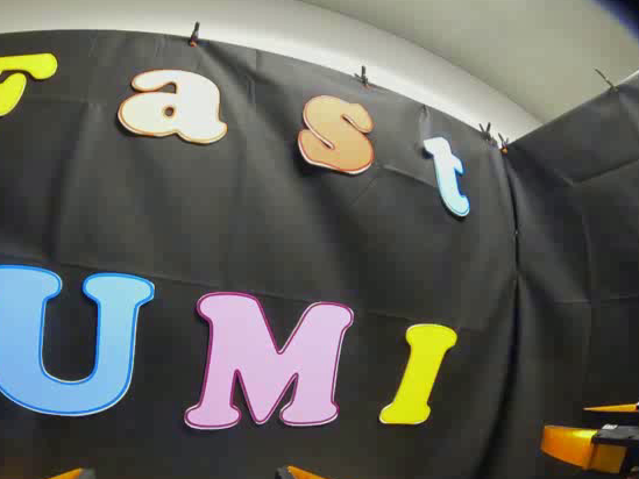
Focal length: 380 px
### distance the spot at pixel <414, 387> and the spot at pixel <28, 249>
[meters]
Approx. 0.959 m

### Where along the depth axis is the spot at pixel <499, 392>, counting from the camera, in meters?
Approx. 0.992 m

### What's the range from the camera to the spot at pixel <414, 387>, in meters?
Approx. 0.876 m

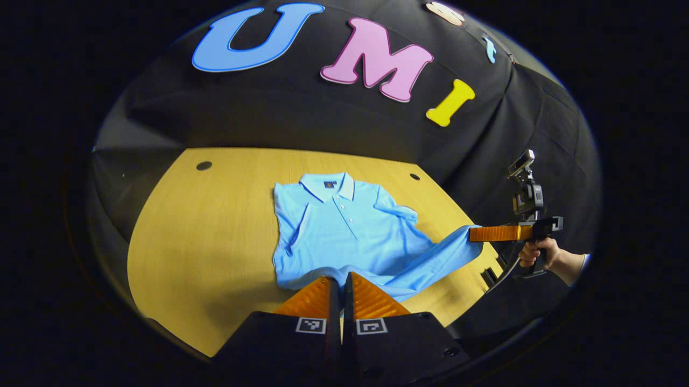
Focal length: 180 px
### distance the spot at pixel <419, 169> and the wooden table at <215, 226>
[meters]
Approx. 0.928 m

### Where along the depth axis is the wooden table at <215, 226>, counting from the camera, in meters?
Approx. 0.285 m

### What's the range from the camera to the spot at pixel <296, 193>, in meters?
Approx. 0.446 m

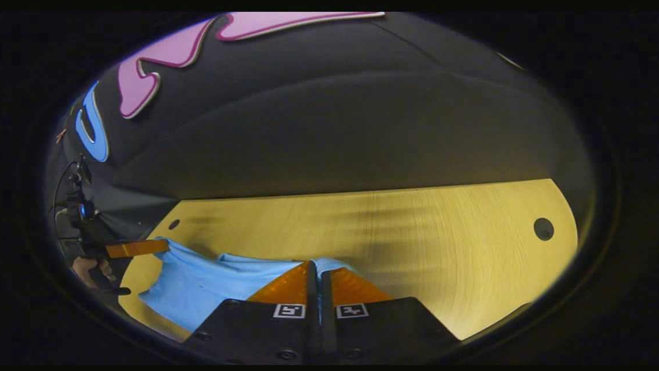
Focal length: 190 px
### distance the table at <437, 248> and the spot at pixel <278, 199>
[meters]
Approx. 0.343 m

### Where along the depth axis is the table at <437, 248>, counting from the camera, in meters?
Approx. 0.218 m

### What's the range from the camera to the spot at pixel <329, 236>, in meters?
Approx. 0.294 m

